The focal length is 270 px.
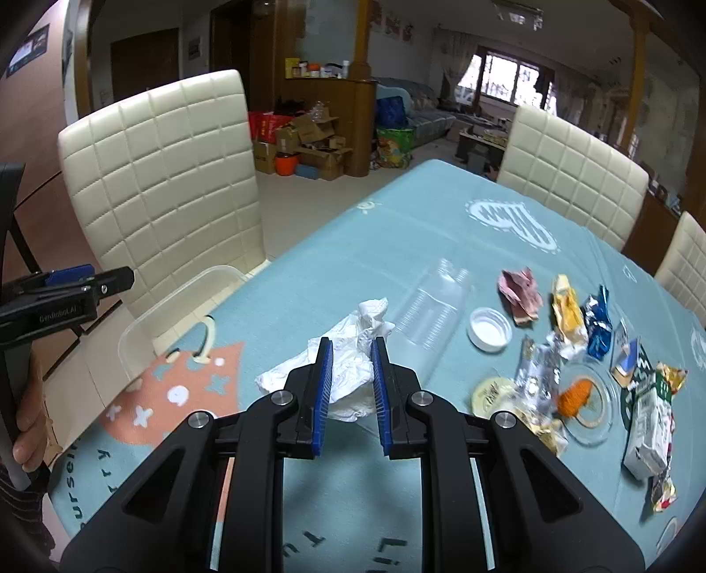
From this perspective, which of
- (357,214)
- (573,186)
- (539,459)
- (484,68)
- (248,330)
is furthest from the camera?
(484,68)

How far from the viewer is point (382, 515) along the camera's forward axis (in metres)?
0.11

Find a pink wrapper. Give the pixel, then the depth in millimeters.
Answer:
(521, 295), 229 millimeters

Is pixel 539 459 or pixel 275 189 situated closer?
pixel 539 459

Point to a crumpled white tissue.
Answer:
[349,348]

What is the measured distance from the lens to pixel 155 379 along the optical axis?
15.7 centimetres

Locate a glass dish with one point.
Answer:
[589,403]

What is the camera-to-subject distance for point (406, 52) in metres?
3.21

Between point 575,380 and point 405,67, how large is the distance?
4.92 meters

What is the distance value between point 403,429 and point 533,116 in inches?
26.93

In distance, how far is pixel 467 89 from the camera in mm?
4077

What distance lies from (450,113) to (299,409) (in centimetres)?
518.4

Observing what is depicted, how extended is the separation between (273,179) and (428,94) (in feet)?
12.81

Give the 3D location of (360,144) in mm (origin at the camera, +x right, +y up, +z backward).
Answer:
(65, 1137, -2034)

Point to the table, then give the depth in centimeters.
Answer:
[397, 229], 31.2 centimeters

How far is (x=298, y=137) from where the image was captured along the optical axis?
197.6 centimetres

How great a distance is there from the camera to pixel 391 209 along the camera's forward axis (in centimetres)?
34.7

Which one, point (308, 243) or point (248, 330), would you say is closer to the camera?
point (248, 330)

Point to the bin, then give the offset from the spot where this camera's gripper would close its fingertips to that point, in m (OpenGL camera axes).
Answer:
[133, 348], offset (-0.368, -0.074, -0.207)

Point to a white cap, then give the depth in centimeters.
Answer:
(490,329), 20.7 centimeters

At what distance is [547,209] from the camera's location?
1.404 ft

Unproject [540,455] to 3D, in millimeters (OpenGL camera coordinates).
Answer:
(48, -44, -46)

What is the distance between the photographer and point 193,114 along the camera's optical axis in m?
0.37
